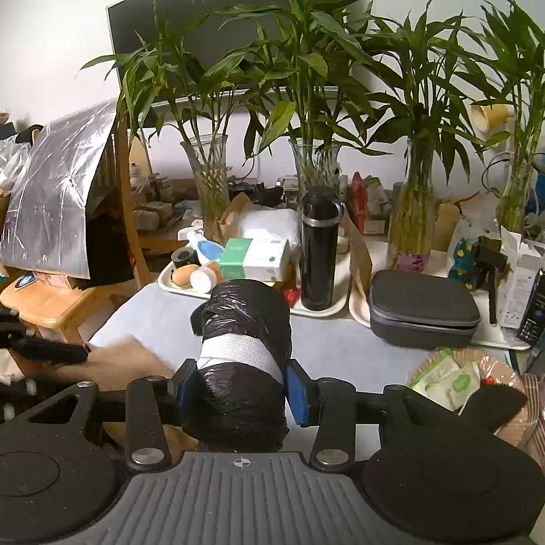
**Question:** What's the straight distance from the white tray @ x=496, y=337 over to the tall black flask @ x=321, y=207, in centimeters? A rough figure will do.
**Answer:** ~44 cm

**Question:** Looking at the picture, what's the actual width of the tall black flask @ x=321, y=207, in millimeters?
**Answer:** ~60 mm

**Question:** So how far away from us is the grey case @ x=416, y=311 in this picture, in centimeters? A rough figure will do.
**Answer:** ~46 cm

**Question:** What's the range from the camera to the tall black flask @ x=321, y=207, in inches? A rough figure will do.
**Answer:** ~19 in

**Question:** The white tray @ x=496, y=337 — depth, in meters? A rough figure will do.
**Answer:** ~0.47 m

